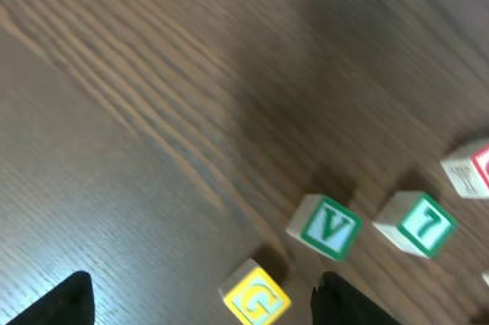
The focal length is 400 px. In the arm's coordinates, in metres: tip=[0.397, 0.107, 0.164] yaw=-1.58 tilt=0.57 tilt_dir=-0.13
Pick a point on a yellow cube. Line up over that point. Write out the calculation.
Yellow cube: pixel (256, 299)
Going straight down, the gripper lands at: (178, 235)
Offset right in the image ≈ 0.046 m
Offset up in the image ≈ -0.035 m
Image right, in the arm's axes = (cos(yaw), sin(yaw)) = (cos(-1.58), sin(-1.58)) = (-0.009, -1.000)
Image up, in the arm's axes = (-sin(yaw), cos(yaw)) = (1.000, -0.009)
Move = offset right × image right + offset up × image up = 0.046 × (-0.009, -1.000) + (-0.035) × (1.000, -0.009) = (-0.035, -0.046) m
Goal = tip + move = (0.397, 0.107) + (-0.035, -0.046) = (0.362, 0.061) m
Distance to move = √((-0.035)² + (-0.046)²) = 0.058 m
Lined up before the move (within 0.02 m)? 0.058 ≥ 0.02, so no
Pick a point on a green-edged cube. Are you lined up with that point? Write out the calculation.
Green-edged cube: pixel (324, 226)
Going straight down, the gripper lands at: (178, 235)
Offset right in the image ≈ 0.088 m
Offset up in the image ≈ 0.009 m
Image right, in the arm's axes = (cos(yaw), sin(yaw)) = (cos(-1.58), sin(-1.58)) = (-0.009, -1.000)
Image up, in the arm's axes = (-sin(yaw), cos(yaw)) = (1.000, -0.009)
Move = offset right × image right + offset up × image up = 0.088 × (-0.009, -1.000) + 0.009 × (1.000, -0.009) = (0.008, -0.088) m
Goal = tip + move = (0.397, 0.107) + (0.008, -0.088) = (0.405, 0.019) m
Distance to move = √(0.008² + (-0.088)²) = 0.088 m
Lined up (within 0.02 m)? 0.088 ≥ 0.02, so no
